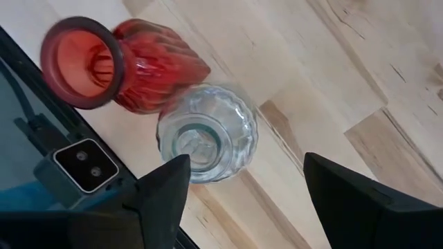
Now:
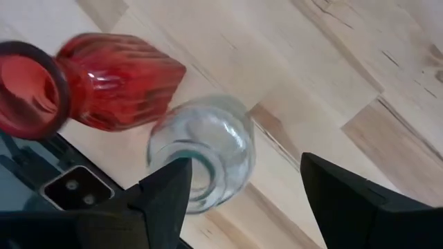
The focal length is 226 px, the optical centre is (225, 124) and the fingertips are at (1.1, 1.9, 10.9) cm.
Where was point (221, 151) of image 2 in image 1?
[229, 130]
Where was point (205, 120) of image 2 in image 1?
[219, 99]
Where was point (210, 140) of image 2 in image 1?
[221, 117]
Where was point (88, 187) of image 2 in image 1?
[95, 161]
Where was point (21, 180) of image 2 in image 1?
[33, 143]
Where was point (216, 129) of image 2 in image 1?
[228, 110]
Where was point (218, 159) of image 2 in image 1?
[226, 135]
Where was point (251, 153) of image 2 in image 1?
[254, 140]
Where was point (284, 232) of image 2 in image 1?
[277, 228]
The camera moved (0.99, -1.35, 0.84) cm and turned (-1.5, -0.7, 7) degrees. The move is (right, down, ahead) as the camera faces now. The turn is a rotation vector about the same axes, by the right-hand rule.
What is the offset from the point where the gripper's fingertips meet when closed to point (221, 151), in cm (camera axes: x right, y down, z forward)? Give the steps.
In image 1: (229, 130)
Lens distortion: small
With the camera's turn undone = (229, 130) rotated by (1.5, 0.7, -7) degrees = (232, 123)
Disparity in y = 123 - 151 = -28 px
Pixels from centre = 123 - 124 = -1 px
Depth = (focal length * move down - pixels from centre * move ahead) / disparity = (226 * (-1.35) - (-1) * 0.84) / (-28) = (-305.1 - (-0.84)) / (-28) = -304.26 / (-28) = 10.9 cm
Right of the camera = (x - centre x) * depth / focal length = (221 - 225) * 10.9 / 226 = -0.2 cm
Down from the camera = (y - centre y) * depth / focal length = (151 - 124) * 10.9 / 226 = 1.3 cm
Offset = (right, down, depth) - fingertips = (-0.2, 1.3, 10.9) - (1.1, 1.9, 10.9) = (-1.3, -0.6, 0.0) cm
If I closed now, would that point be between the fingertips? yes
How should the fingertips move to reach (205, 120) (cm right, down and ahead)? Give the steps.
In image 1: (219, 99)
Lens distortion: small
With the camera's turn undone = (219, 99) rotated by (1.5, 0.7, -7) degrees = (218, 94)
Disparity in y = 94 - 120 = -26 px
Pixels from centre = 94 - 124 = -30 px
Depth = (focal length * move down - pixels from centre * move ahead) / disparity = (226 * (-1.35) - (-30) * 0.84) / (-26) = (-305.1 - (-25.2)) / (-26) = -279.9 / (-26) = 10.8 cm
Right of the camera = (x - centre x) * depth / focal length = (205 - 225) * 10.8 / 226 = -1.0 cm
Down from the camera = (y - centre y) * depth / focal length = (120 - 124) * 10.8 / 226 = -0.2 cm
Offset = (right, down, depth) - fingertips = (-1.0, -0.2, 10.8) - (1.1, 1.9, 10.9) = (-2.1, -2.1, -0.1) cm
If I closed now, would that point be between the fingertips? no
